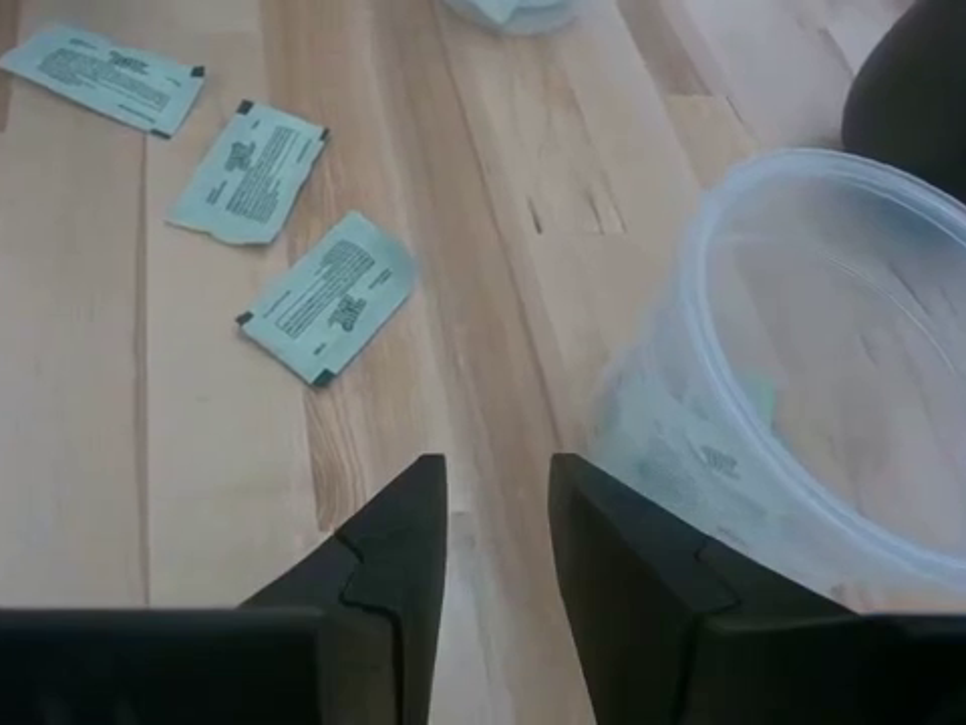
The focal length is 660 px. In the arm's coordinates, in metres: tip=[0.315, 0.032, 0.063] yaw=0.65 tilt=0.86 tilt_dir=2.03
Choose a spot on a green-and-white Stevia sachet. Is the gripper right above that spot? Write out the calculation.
Green-and-white Stevia sachet: pixel (137, 87)
Where the gripper would land: (411, 569)
Offset right in the picture ≈ -0.105 m
Offset up in the picture ≈ 0.164 m
Picture right, in the arm's axes = (cos(yaw), sin(yaw)) = (cos(0.65), sin(0.65)) = (0.796, 0.605)
Picture up, in the arm's axes = (-sin(yaw), cos(yaw)) = (-0.605, 0.796)
Move = offset right × picture right + offset up × picture up = -0.105 × (0.796, 0.605) + 0.164 × (-0.605, 0.796) = (-0.183, 0.067) m
Goal = tip + move = (0.315, 0.032) + (-0.183, 0.067) = (0.132, 0.099) m
Length of the move = √((-0.183)² + 0.067²) = 0.195 m
Lined up (within 0.02 m)? 0.195 ≥ 0.02, so no
